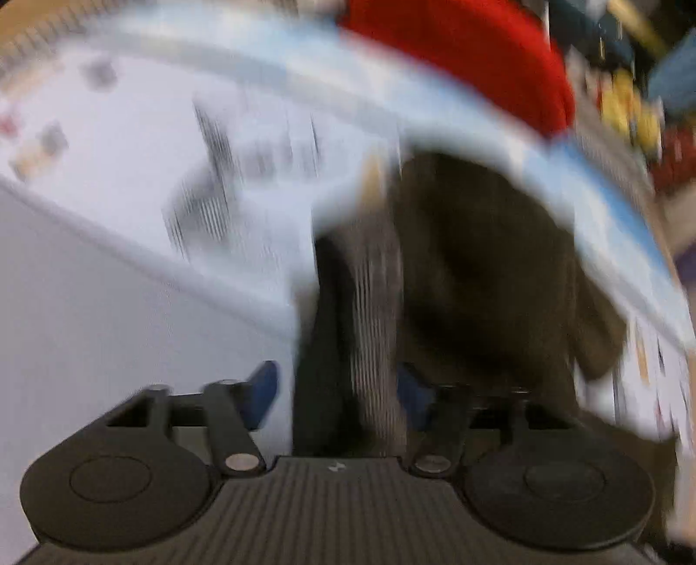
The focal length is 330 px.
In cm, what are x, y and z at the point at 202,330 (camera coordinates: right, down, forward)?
(-9.6, 2.8, 21.0)

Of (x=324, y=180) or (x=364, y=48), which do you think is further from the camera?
(x=364, y=48)

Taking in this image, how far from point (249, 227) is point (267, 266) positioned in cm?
3.9

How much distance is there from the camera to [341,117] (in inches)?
14.61

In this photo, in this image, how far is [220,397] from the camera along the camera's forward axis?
0.290 ft

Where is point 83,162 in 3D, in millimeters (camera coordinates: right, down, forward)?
(-254, -127, 227)

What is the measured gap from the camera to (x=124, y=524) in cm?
3.5

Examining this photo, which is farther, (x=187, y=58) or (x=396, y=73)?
(x=396, y=73)

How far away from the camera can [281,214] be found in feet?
0.90

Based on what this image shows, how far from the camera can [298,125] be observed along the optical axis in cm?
33.8

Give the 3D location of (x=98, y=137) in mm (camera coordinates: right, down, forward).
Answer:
(-256, -162, 244)

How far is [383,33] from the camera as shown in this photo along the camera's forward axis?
51.1cm

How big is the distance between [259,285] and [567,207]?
56.6cm

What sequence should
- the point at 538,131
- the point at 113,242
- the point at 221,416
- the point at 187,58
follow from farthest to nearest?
1. the point at 538,131
2. the point at 187,58
3. the point at 113,242
4. the point at 221,416

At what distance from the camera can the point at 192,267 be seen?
228mm

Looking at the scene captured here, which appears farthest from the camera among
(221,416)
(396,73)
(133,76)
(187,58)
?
(396,73)

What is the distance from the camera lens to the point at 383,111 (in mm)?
408

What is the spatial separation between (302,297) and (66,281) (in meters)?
0.19

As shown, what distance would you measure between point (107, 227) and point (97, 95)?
232mm

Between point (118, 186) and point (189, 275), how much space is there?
0.12m

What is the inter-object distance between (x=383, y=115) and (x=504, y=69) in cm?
36.3

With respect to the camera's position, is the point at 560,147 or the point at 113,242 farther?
the point at 560,147

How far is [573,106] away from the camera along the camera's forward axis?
1.636 ft
